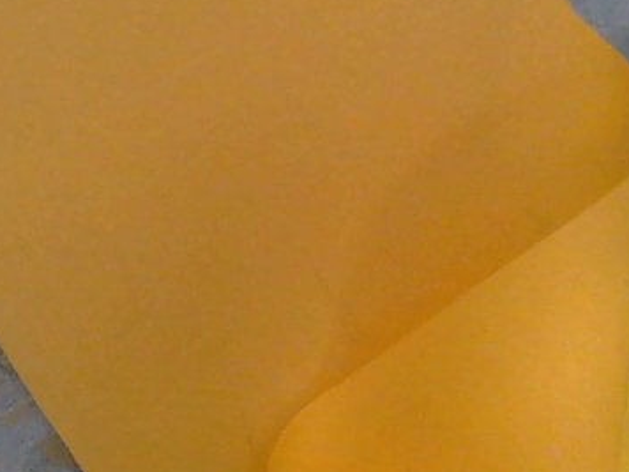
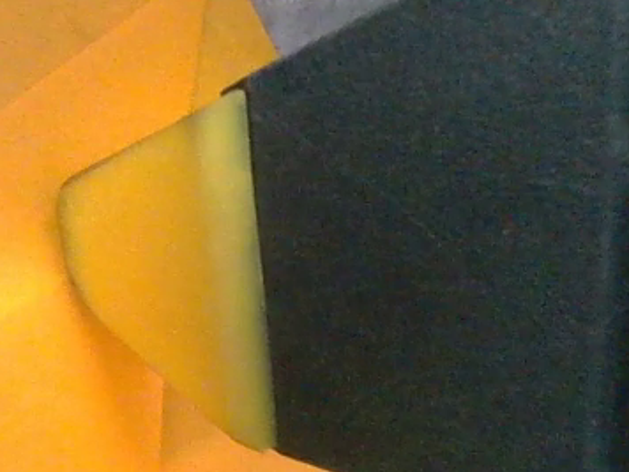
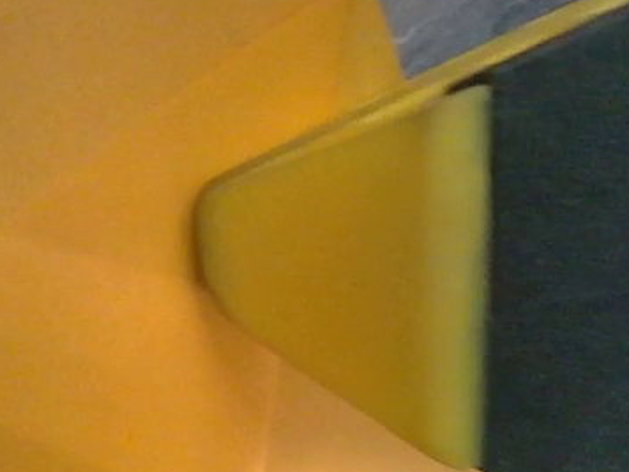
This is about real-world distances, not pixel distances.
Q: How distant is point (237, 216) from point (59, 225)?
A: 0.020 m
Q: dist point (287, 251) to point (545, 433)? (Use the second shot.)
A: 0.028 m
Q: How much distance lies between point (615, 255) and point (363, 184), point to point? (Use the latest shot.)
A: 0.022 m
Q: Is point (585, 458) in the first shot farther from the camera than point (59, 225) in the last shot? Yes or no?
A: Yes
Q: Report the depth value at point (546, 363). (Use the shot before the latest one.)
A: 0.060 m
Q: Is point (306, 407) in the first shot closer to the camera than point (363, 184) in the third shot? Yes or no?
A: No
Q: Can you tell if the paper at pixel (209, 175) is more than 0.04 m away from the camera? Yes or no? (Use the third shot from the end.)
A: Yes
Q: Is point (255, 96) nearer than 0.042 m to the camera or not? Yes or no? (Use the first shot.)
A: No
